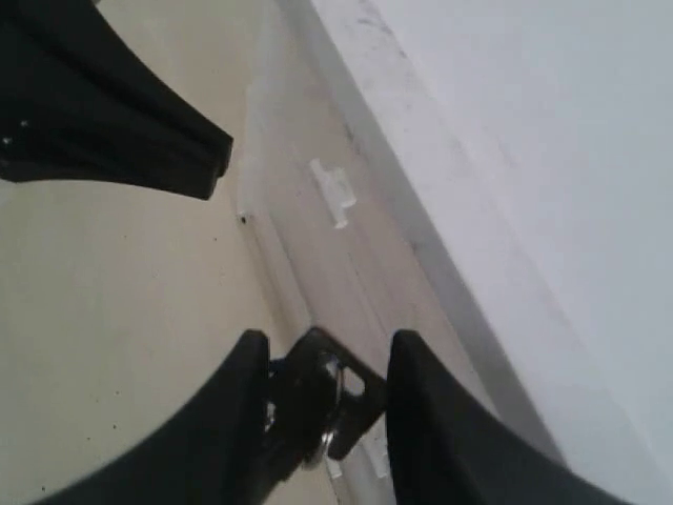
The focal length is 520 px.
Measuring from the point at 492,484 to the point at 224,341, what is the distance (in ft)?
0.92

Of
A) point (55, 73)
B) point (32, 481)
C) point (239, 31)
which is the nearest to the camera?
point (55, 73)

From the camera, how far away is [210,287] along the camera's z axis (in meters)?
0.34

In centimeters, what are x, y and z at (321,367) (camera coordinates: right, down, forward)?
(-0.3, 2.6, 10.0)

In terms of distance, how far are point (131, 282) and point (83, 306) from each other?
3.1 cm

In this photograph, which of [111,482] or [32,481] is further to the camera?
[32,481]

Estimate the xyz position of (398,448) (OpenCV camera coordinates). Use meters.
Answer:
(0.009, 0.030, 0.073)

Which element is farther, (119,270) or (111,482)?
(119,270)

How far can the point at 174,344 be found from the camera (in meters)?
0.32

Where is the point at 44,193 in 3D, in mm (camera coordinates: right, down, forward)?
(-198, -26, 357)

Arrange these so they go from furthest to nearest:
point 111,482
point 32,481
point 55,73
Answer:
point 32,481, point 55,73, point 111,482

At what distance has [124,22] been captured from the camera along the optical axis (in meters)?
0.44

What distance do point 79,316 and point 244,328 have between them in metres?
0.10

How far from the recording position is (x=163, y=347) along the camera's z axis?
32.1 centimetres

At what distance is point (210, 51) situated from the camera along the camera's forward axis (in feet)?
1.43

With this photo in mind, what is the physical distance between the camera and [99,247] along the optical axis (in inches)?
13.57

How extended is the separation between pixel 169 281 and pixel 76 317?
58 millimetres

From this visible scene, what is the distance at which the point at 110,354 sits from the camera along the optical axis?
315mm

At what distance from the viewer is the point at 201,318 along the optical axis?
13.11 inches

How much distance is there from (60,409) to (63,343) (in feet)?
0.13

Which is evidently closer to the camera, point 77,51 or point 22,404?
point 77,51

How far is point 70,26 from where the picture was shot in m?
0.17

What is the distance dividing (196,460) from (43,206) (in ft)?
1.11
